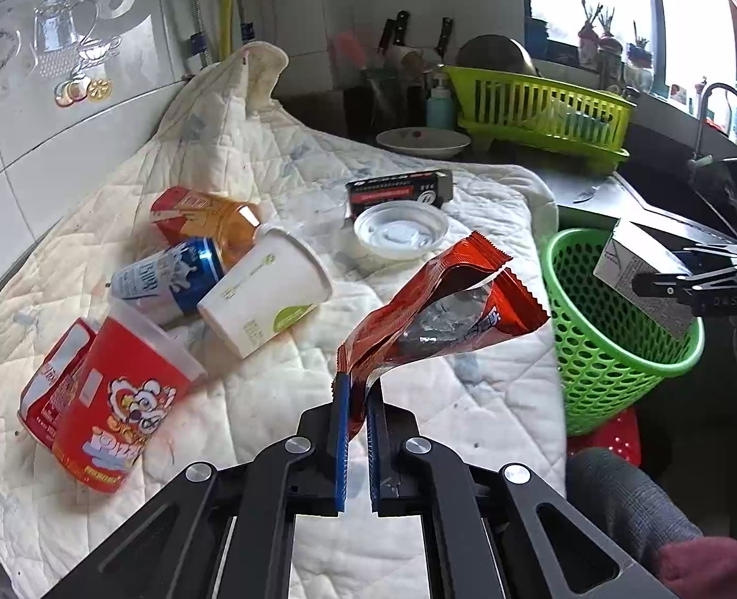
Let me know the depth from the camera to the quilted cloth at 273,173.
464 mm
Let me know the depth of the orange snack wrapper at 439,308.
103 mm
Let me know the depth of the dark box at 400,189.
349 mm
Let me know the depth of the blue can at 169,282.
233 mm
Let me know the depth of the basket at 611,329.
453 mm
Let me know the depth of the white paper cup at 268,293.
209 mm
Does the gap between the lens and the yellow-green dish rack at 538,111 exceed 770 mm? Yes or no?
no
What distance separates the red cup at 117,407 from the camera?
135 mm
